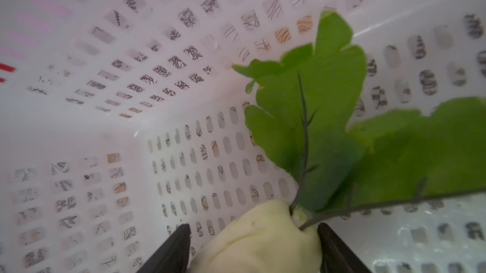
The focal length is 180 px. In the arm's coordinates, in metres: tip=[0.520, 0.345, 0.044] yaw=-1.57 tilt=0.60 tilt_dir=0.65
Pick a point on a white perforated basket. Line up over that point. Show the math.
White perforated basket: at (130, 155)
Spot straight below the gripper: (251, 234)
Offset right in the image ≈ -0.109 m
Offset up in the image ≈ 0.033 m
Image right, in the arm's axes = (cos(yaw), sin(yaw)) = (cos(-1.57), sin(-1.57)) = (0.001, -1.000)
Image up, in the arm's axes = (-sin(yaw), cos(yaw)) = (1.000, 0.001)
Move = offset right · image right + offset up · image up = -0.109 · (0.001, -1.000) + 0.033 · (1.000, 0.001) = (0.033, 0.109) m
New position = tip + move = (0.520, 0.345) + (0.033, 0.109) = (0.553, 0.454) m
Length of the move = √(0.033² + 0.109²) = 0.114 m
Lined up already (within 0.02 m)? 0.114 ≥ 0.02, so no
